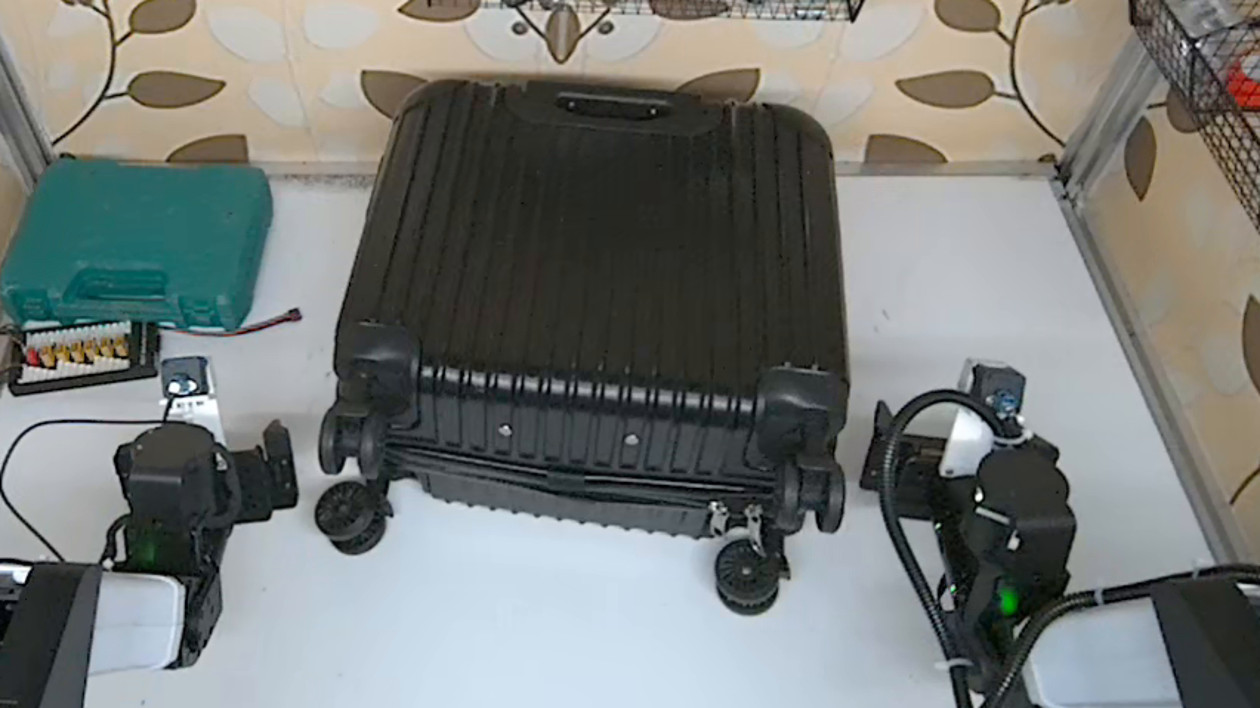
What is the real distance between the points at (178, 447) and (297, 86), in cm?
54.9
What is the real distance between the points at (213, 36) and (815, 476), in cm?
74.9
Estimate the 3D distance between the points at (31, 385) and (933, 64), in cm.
98.0
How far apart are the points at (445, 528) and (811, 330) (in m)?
0.359
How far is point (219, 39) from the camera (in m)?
1.142
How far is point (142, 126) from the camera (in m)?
1.230
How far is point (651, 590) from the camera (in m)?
0.918
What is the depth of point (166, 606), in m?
0.673
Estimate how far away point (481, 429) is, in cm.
83.1
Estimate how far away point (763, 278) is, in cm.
86.7
